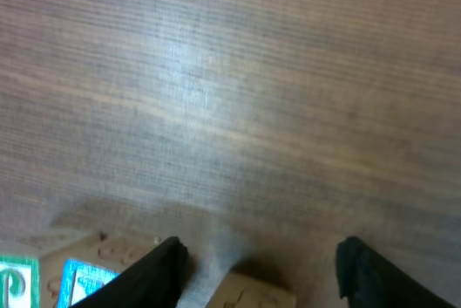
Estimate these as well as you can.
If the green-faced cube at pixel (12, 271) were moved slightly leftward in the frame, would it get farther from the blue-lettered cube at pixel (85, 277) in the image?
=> Yes.
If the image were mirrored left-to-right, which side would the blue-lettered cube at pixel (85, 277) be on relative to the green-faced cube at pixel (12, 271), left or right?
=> Left.
